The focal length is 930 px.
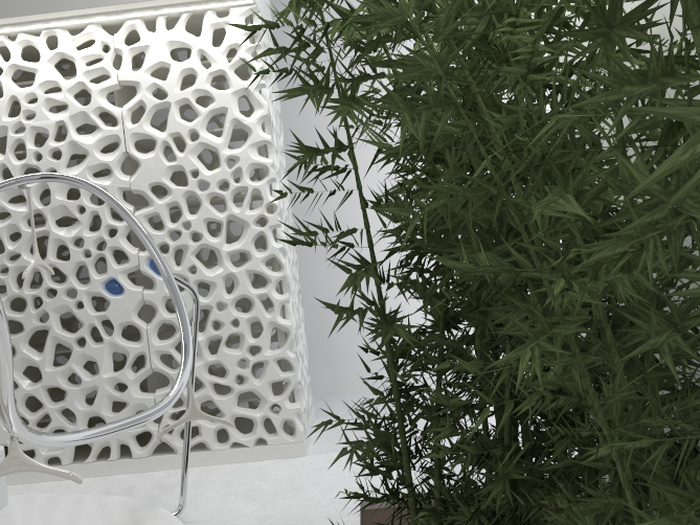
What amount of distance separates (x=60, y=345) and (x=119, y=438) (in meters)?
1.03

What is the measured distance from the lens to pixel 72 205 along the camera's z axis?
20.8 ft

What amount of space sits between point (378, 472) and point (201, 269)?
2907mm

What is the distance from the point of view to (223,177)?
6.32 m

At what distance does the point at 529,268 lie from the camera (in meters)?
1.65

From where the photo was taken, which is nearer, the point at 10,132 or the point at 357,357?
the point at 10,132

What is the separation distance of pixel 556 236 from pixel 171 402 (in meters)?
2.52

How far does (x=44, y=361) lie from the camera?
6.39m

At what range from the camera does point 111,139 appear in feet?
20.8

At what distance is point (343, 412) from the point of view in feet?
25.5

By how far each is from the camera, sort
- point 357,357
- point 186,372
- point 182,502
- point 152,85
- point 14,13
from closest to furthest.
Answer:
point 186,372 < point 182,502 < point 14,13 < point 152,85 < point 357,357

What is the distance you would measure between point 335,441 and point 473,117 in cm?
453

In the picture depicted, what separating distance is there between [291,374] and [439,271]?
132 inches

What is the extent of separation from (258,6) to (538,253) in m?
4.74

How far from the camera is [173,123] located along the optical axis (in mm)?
6316

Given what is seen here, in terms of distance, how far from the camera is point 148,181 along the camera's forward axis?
6.33 meters

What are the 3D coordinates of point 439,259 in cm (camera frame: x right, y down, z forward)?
(17, 0, 175)

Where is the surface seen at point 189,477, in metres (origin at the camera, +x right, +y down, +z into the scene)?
(-1.06, 1.43, 6.14)

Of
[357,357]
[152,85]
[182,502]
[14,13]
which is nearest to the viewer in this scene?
[182,502]

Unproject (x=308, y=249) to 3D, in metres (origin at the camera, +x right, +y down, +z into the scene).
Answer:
(-0.39, -0.12, 8.61)

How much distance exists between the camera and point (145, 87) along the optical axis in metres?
6.31

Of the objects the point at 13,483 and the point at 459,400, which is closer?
the point at 459,400

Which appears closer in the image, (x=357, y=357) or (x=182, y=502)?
(x=182, y=502)
